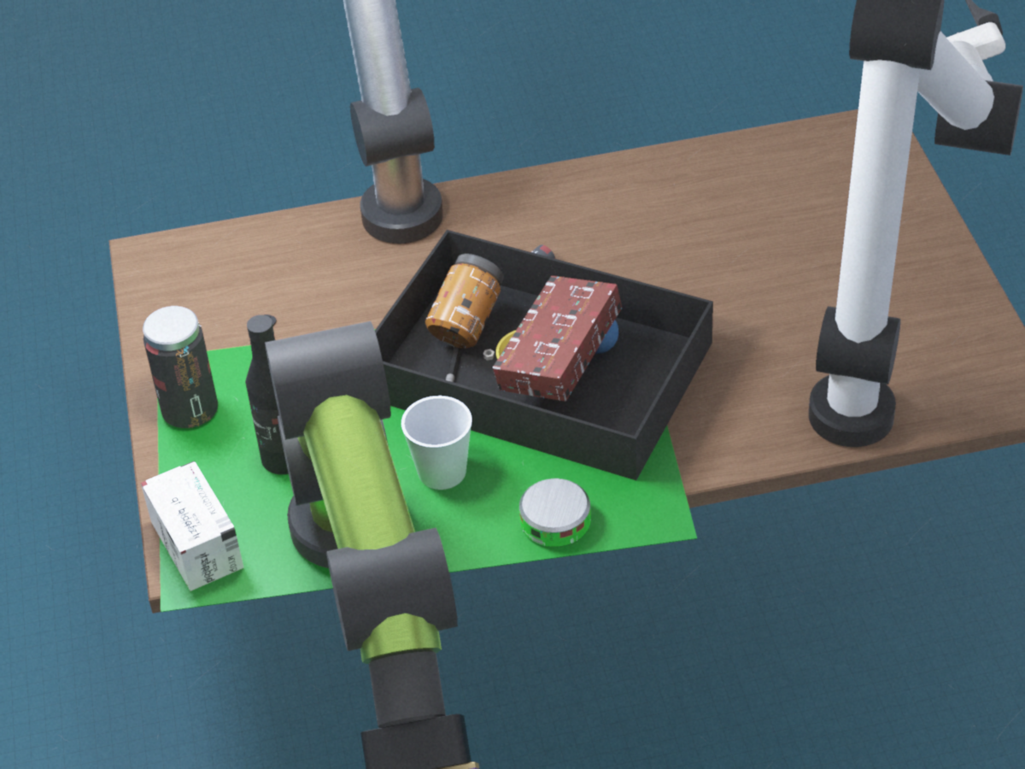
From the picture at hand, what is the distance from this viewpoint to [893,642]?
121.21 inches

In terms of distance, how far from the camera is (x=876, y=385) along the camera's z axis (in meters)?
2.473

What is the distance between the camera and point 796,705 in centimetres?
300.6

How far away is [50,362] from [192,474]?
1.259 meters

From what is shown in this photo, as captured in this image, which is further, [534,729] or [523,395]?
[534,729]

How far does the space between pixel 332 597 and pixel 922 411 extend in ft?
3.519

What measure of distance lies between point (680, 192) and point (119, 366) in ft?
3.945

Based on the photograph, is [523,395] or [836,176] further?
[836,176]

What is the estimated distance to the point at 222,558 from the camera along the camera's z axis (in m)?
2.387

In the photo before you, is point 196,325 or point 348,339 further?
point 196,325

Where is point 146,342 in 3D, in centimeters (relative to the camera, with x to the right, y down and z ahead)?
(-45.1, -5.2, 250.1)

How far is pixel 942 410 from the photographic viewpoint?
8.343 ft

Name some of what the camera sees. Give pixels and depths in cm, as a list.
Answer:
- can (554,513): 240.7 cm
- jar (179,366): 250.0 cm

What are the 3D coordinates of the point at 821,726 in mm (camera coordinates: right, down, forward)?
(453, 502, 2978)

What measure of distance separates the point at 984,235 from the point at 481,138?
98.7 cm

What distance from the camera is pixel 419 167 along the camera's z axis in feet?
9.119

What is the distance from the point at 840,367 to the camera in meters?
2.430

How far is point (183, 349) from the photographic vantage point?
2488 millimetres
